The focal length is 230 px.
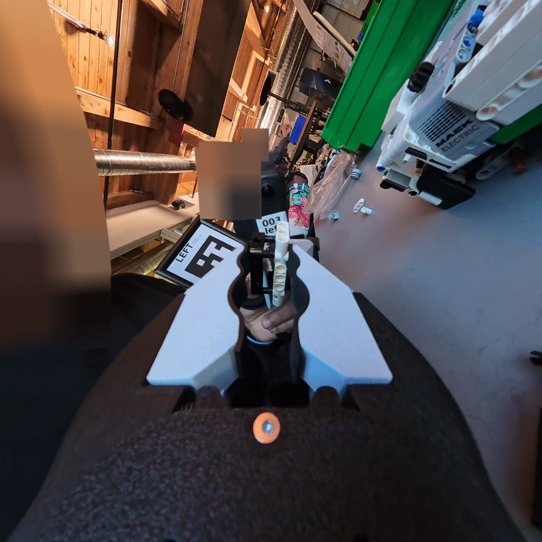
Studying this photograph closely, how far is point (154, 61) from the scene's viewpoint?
3.331m

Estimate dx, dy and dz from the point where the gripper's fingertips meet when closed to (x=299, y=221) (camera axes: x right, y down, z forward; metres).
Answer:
(0.127, -0.203, 0.847)

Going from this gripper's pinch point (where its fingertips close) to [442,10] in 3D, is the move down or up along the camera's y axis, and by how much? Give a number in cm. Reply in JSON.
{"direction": "up", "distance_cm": 38.5}

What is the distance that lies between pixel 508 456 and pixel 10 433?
12.55 inches

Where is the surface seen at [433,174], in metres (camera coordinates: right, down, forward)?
(0.103, -0.061, 0.144)

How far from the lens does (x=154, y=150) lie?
3.917 m

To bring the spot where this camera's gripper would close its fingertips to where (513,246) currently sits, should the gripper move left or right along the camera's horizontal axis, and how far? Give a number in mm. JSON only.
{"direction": "right", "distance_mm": 118}

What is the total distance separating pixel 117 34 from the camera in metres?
2.195

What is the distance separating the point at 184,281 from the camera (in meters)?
0.669

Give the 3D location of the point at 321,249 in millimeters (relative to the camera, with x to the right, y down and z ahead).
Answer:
(111, -48, 496)

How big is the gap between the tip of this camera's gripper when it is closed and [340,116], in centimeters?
40.5

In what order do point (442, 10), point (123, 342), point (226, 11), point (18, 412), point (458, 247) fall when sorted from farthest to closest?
point (226, 11) → point (442, 10) → point (123, 342) → point (18, 412) → point (458, 247)

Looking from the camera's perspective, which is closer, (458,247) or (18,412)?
(458,247)

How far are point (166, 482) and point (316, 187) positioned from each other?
61.0 centimetres

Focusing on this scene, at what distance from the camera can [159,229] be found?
133.36 inches

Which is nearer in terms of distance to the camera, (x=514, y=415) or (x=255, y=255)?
(x=514, y=415)

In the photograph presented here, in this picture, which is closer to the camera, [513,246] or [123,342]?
[513,246]

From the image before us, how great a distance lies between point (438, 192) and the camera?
15.6 cm

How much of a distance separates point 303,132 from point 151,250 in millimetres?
3020

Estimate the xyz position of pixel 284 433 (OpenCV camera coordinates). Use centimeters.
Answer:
(0.3, 3.5, 4.9)

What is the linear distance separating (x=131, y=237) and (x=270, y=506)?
3.477 metres

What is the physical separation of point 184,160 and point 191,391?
431.4 centimetres

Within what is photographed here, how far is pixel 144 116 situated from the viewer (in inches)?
127.39

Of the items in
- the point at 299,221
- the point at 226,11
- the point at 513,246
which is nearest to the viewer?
the point at 513,246

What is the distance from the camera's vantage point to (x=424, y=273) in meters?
0.160

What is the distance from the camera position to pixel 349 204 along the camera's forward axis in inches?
17.11

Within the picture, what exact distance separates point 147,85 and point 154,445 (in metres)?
4.728
